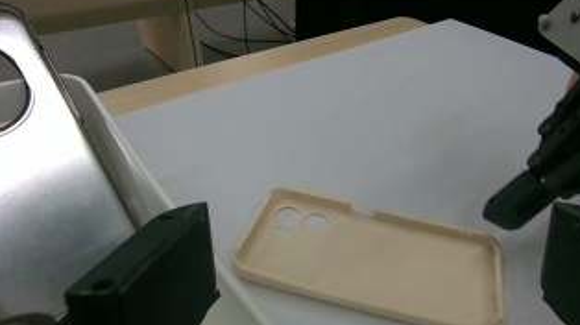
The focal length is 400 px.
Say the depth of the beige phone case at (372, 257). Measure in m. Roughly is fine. Around 0.27 meters.
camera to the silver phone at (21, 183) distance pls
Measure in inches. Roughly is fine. 8 inches or so.
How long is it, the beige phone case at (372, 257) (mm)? Best guess, 170 millimeters.
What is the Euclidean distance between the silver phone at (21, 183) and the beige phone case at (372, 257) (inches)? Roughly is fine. ~8 inches
